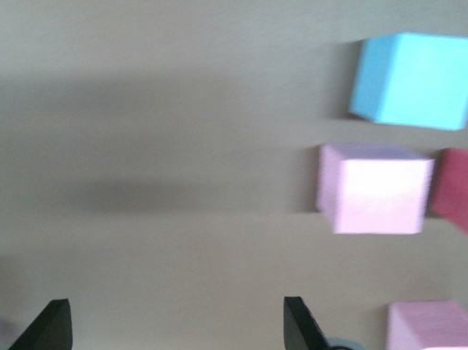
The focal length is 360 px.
Which is safer from a crop that removes the top part of the photo, the pink cube @ (374, 184) or the blue block @ (418, 80)?
(A) the pink cube (B) the blue block
A
If the photo is cropped starting at the upper edge, would the blue block @ (418, 80) be removed before the pink cube @ (374, 184)?
(A) no (B) yes
B
Swiping the blue block @ (418, 80) toward the gripper: left or right, from the camera's view?
(A) left (B) right
A
The pink cube @ (374, 184) lands on which side, left or right, if the image is flipped top-to-bottom?
(A) left (B) right
B
